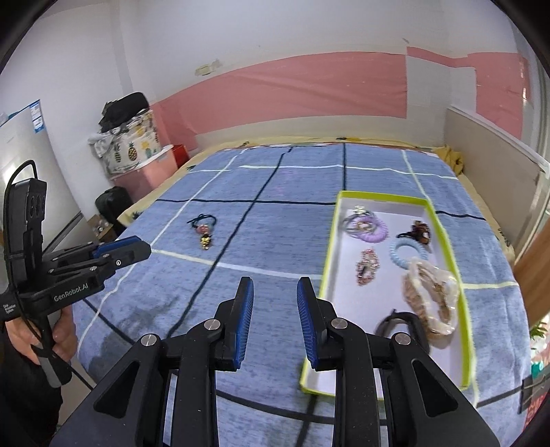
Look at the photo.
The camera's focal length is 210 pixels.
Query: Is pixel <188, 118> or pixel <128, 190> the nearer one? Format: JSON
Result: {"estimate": "pixel <128, 190>"}
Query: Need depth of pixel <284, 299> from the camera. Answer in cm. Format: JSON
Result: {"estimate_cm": 22.4}
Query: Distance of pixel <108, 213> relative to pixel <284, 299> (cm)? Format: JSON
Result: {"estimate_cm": 162.4}
